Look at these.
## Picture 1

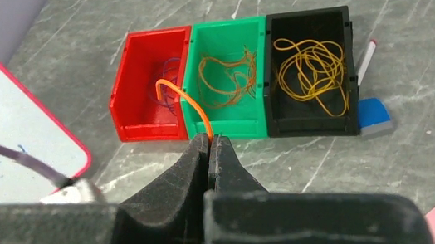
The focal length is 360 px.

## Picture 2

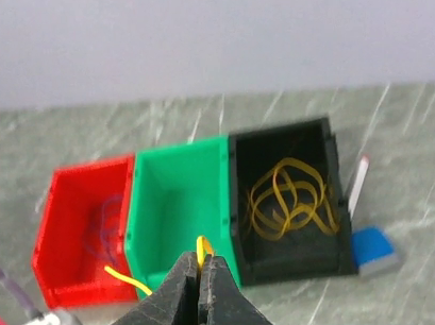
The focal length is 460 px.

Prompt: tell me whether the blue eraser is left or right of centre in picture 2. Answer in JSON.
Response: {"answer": "right"}

